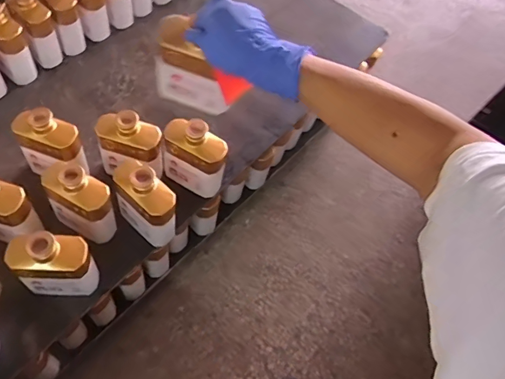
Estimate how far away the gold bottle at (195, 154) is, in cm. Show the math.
Edge pixels: (199, 118), (199, 197)
True size ≈ 14.0 cm
Size in pixels = 197 − 118 = 79 px
Focal length ≈ 430 px
Distance from the camera = focal length × true size / size in pixels = 430 × 14.0 / 79 = 76.2 cm
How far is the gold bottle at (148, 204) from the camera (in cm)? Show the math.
Edge pixels: (114, 170), (174, 235)
True size ≈ 14.7 cm
Size in pixels = √((174 − 114)² + (235 − 170)²) = 88 px
Distance from the camera = focal length × true size / size in pixels = 430 × 14.7 / 88 = 71.8 cm
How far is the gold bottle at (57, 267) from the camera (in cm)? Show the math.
Edge pixels: (5, 262), (95, 262)
True size ≈ 13.7 cm
Size in pixels = 95 − 5 = 90 px
Distance from the camera = focal length × true size / size in pixels = 430 × 13.7 / 90 = 65.5 cm
